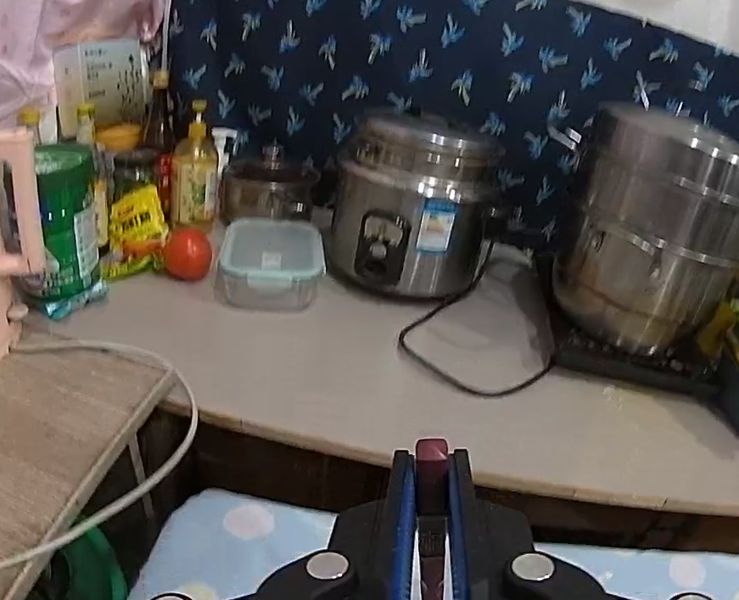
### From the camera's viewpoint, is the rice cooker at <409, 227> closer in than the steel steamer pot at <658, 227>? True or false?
false

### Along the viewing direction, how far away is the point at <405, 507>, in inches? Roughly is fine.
4 in

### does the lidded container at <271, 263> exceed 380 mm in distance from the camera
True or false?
true

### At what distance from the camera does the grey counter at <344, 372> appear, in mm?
618 mm

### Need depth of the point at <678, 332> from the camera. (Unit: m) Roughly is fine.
0.64 m

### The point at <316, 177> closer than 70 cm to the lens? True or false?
false

